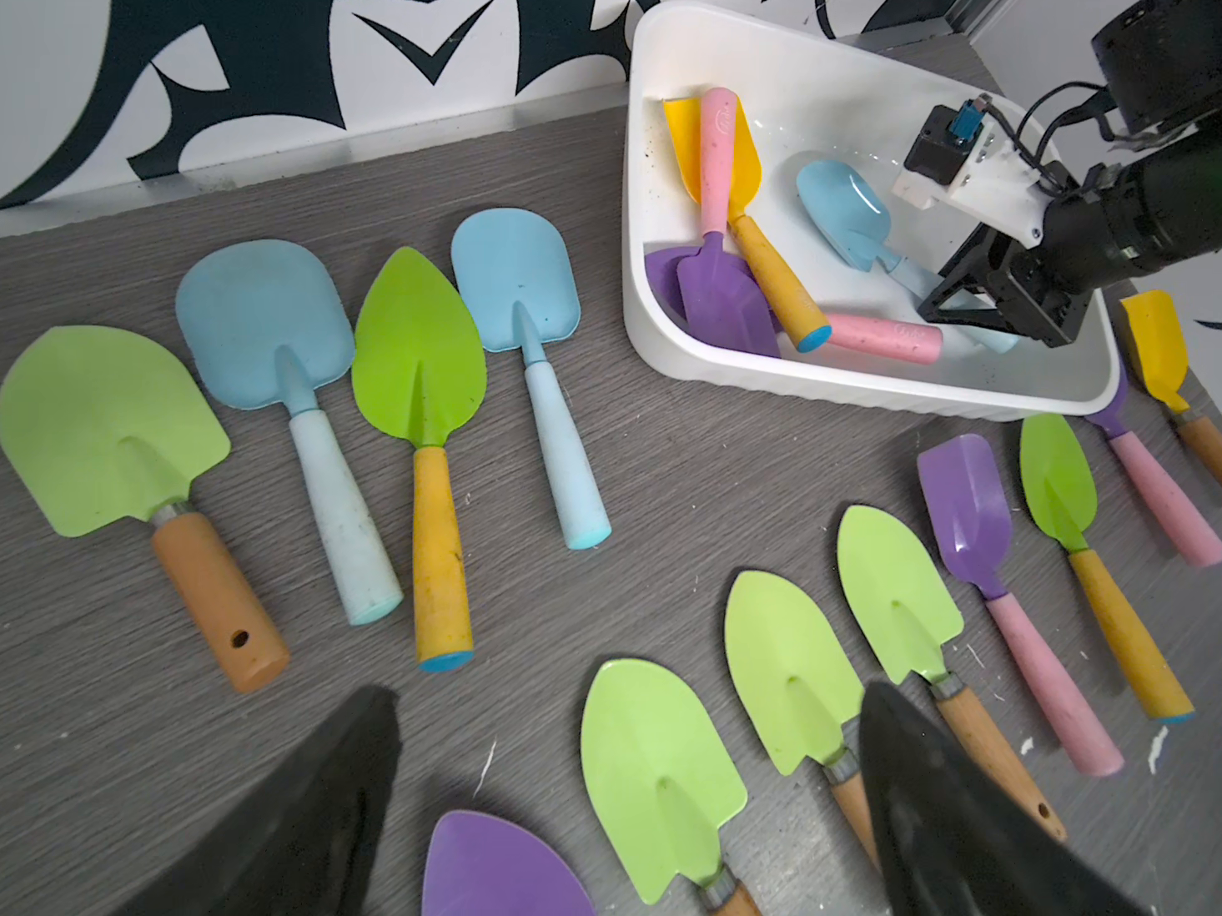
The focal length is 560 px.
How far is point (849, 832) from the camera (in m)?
0.309
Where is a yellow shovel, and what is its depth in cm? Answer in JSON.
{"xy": [1152, 312], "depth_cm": 49.4}
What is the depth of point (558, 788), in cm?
27.8
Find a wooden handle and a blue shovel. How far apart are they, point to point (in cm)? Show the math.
Wooden handle: pixel (206, 576), depth ≈ 24.1 cm
Blue shovel: pixel (262, 319), depth ≈ 29.3 cm
Difference across the image ≈ 11.1 cm
Depth difference = 29.3 - 24.1 = 5.2 cm
Total distance = √(difference across the image² + depth difference²) = √(11.1² + 5.2²) = 12.3 cm
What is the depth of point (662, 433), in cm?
35.3
